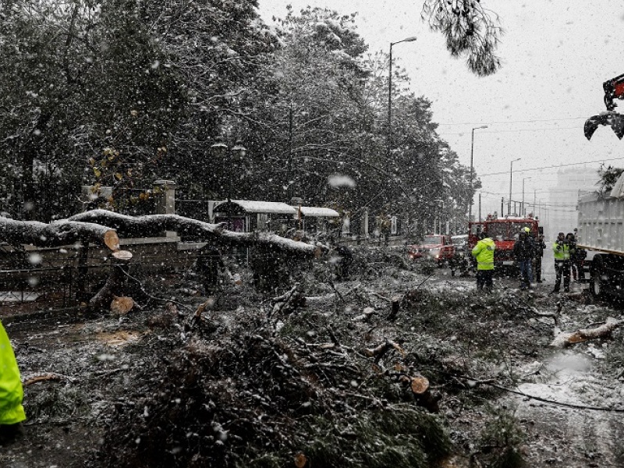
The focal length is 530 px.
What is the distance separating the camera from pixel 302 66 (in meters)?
30.4

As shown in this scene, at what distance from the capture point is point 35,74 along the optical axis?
1438 cm

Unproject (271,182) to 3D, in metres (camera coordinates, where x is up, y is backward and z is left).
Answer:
(2.83, -29.42, 2.26)

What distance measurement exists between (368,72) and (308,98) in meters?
9.47

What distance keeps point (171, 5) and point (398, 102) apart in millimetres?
24478

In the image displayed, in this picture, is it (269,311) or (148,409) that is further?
(269,311)

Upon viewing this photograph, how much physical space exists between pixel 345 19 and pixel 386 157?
11.4m

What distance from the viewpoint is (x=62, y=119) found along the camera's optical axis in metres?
14.9

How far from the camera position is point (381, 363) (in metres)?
6.29

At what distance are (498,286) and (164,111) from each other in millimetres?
11095

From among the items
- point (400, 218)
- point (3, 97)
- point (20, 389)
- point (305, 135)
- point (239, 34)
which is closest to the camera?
point (20, 389)

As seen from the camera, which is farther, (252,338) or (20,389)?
(252,338)

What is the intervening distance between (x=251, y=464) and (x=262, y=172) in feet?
83.8

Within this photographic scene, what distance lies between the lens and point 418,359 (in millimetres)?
6284

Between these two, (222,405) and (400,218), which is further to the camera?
(400,218)

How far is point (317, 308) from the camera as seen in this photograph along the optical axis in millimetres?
10767

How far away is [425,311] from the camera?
10.4m

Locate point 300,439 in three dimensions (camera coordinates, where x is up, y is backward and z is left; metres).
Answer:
(-1.56, -4.03, 0.08)

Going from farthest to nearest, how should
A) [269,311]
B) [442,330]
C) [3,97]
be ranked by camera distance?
[3,97], [442,330], [269,311]

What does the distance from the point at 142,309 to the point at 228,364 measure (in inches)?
267

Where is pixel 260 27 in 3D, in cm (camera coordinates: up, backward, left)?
(895, -2301, 221)

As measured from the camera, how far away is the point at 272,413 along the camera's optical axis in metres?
4.43

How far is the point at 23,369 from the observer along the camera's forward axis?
6.78 m
